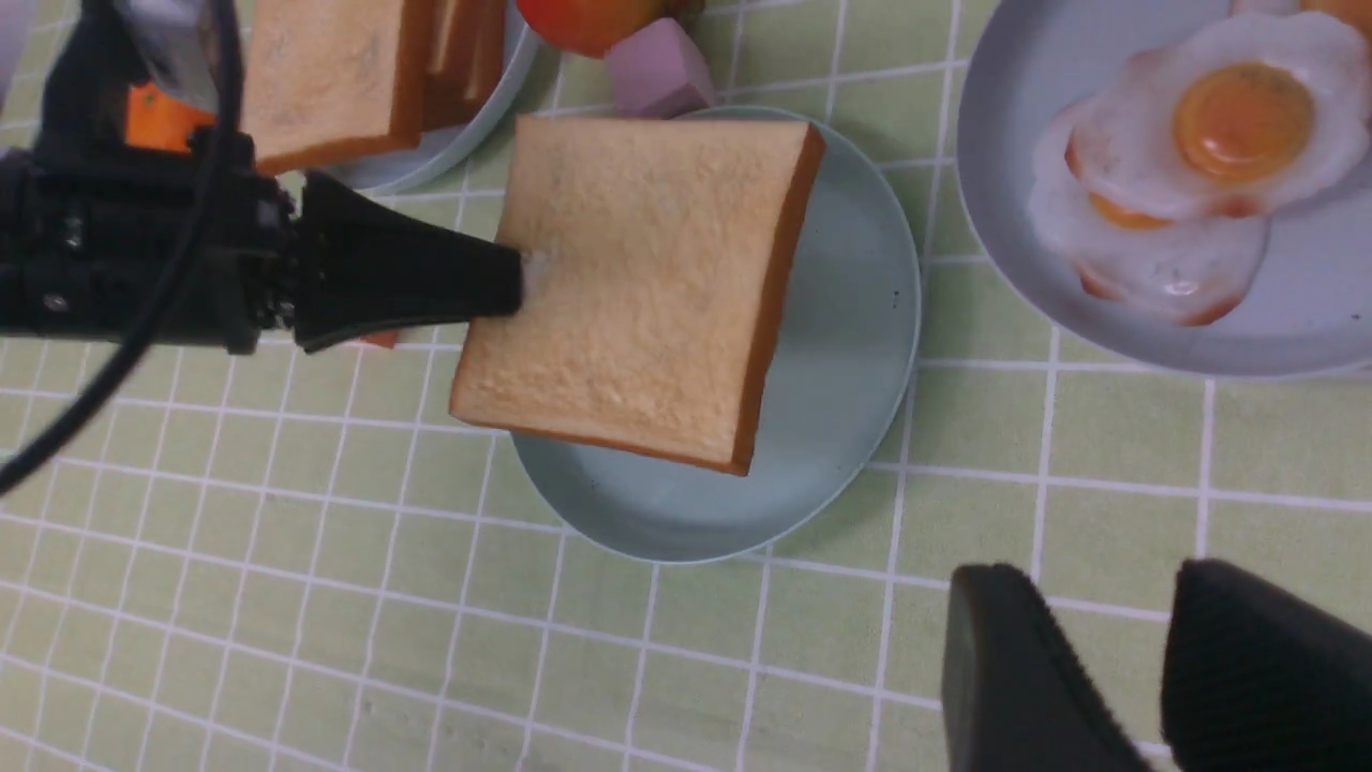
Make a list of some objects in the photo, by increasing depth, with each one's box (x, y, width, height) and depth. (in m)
gray plate: [957, 0, 415, 378]; 0.300 m
fried egg: [1068, 13, 304, 208]; 0.301 m
fried egg: [1027, 102, 241, 224]; 0.313 m
gray plate: [514, 127, 407, 436]; 0.369 m
pink block: [606, 18, 112, 100]; 0.399 m
gray plate: [326, 0, 215, 195]; 0.490 m

